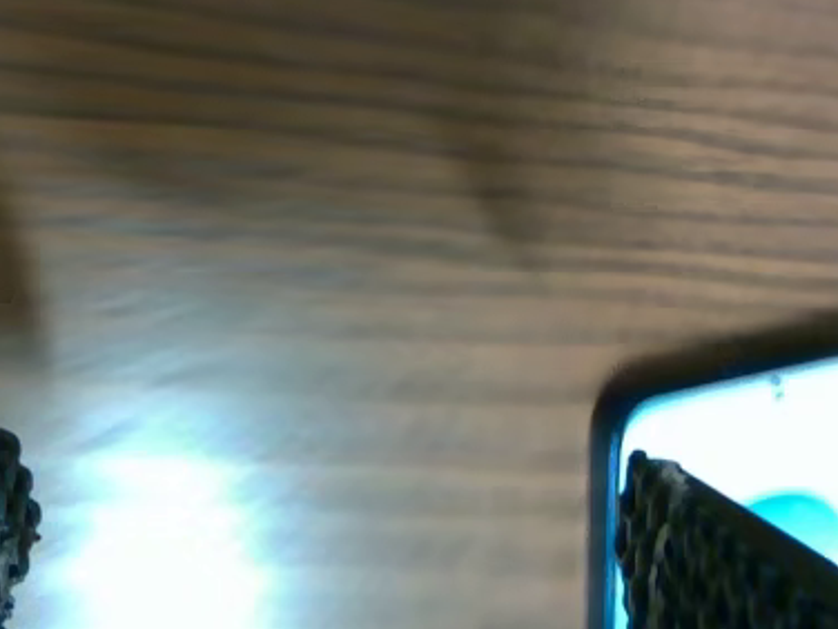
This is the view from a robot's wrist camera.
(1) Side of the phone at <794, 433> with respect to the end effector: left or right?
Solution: right
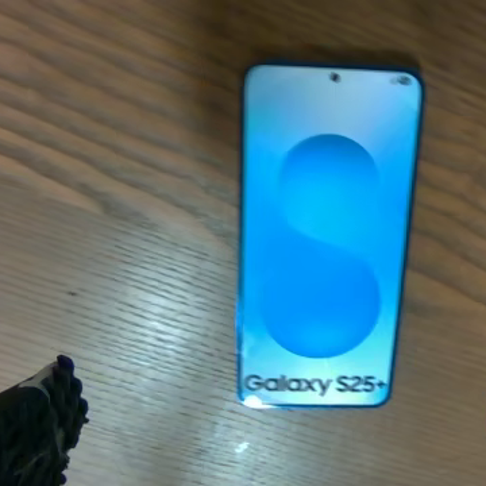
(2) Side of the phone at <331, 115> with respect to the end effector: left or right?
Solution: right
